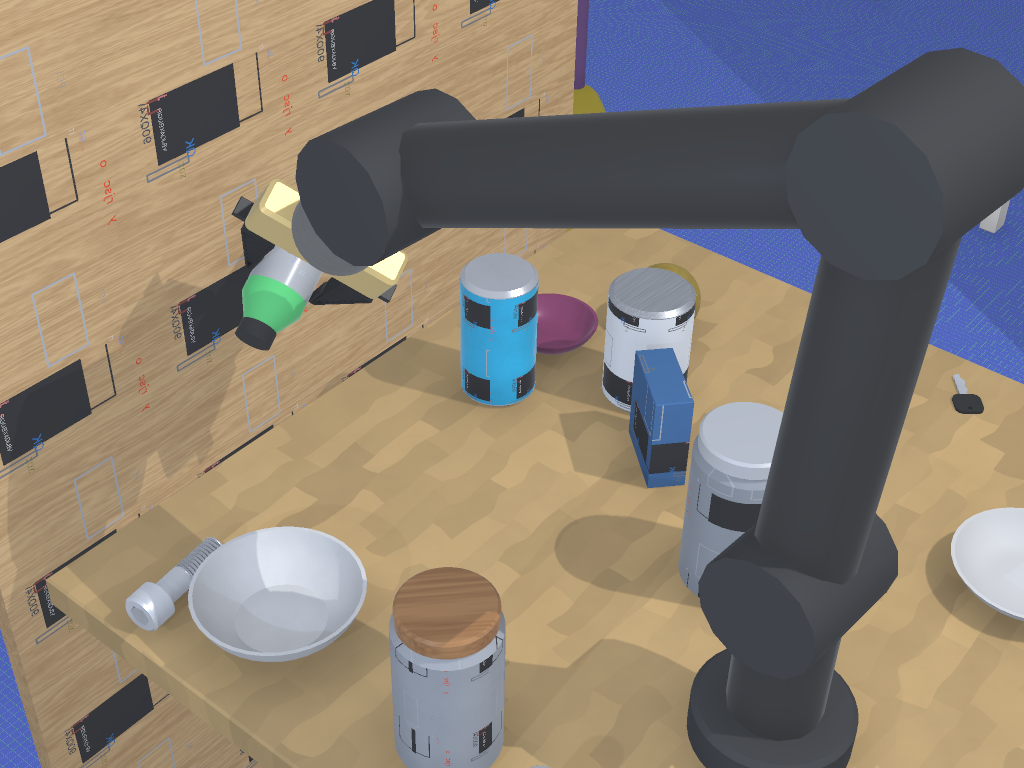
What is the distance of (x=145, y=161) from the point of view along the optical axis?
109.5 cm

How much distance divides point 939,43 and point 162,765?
2.595 m

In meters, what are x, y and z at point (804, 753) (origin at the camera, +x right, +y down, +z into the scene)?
(0.190, 0.240, 0.952)

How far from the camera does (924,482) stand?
121.3 centimetres

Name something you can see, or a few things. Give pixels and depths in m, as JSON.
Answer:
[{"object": "key", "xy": [966, 399], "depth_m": 1.295}, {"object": "box", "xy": [660, 417], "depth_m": 1.155}]

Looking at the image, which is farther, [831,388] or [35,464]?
[35,464]

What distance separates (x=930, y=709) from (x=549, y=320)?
52.1cm

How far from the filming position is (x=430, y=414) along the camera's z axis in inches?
50.07

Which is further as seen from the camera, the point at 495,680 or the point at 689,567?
the point at 689,567

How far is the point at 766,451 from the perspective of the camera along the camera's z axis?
102.0 cm

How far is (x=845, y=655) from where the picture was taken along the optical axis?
1.064 meters

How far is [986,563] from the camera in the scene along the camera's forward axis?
44.64 inches

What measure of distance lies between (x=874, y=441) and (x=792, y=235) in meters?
1.954

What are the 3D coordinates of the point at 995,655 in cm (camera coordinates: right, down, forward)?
(35.2, 19.8, 106.6)

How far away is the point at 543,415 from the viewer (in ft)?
4.177

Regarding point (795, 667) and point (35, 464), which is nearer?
point (795, 667)

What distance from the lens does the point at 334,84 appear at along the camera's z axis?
1.224 metres

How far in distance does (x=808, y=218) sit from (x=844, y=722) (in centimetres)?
40.5
